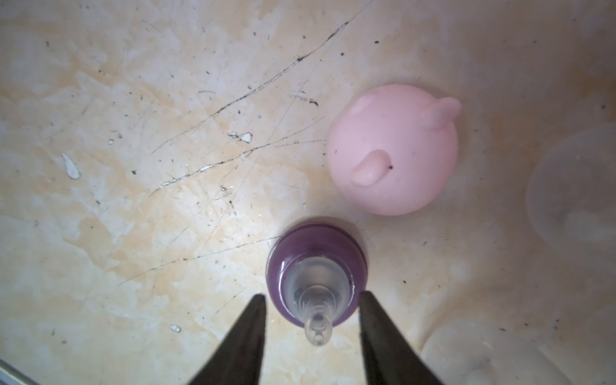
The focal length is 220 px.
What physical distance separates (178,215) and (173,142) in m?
0.046

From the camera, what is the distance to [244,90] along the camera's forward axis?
13.6 cm

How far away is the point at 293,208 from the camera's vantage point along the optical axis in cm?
14.7

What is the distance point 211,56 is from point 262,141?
5.7 cm

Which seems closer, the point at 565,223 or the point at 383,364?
the point at 383,364

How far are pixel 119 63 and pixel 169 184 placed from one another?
0.074 m

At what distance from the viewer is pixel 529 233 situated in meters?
0.152

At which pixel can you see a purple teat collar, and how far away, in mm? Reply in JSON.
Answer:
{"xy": [286, 253], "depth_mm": 129}

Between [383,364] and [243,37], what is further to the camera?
[243,37]

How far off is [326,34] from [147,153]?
134 millimetres

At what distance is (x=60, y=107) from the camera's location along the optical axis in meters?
0.137

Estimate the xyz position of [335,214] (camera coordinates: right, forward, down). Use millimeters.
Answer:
(17, 148, 16)

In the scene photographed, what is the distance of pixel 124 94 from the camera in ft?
0.445

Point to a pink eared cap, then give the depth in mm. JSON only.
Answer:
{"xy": [393, 150], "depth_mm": 93}

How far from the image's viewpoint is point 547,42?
0.134m

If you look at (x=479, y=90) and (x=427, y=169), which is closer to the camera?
(x=427, y=169)

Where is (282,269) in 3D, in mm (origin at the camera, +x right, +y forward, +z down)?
(-16, 127, 44)

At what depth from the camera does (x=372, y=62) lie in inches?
5.30

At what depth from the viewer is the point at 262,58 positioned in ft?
0.437
